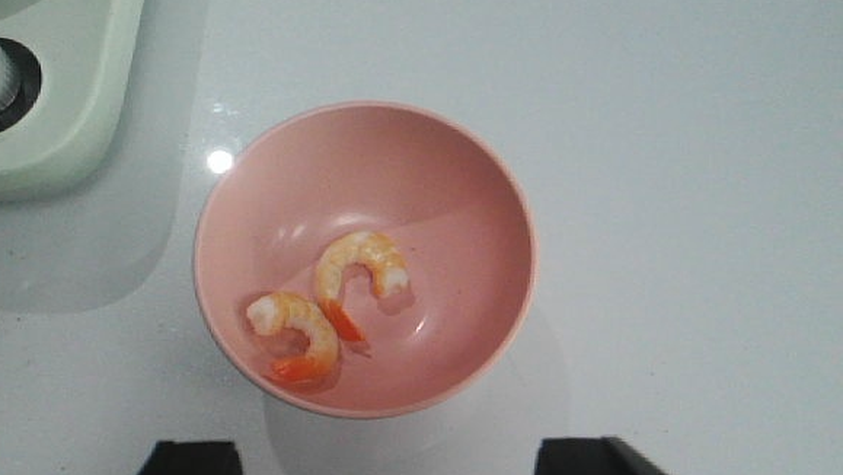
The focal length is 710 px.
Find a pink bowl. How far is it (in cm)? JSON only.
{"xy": [358, 165], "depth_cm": 32.5}
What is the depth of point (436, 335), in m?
0.319
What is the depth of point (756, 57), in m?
0.385
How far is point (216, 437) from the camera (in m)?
0.321
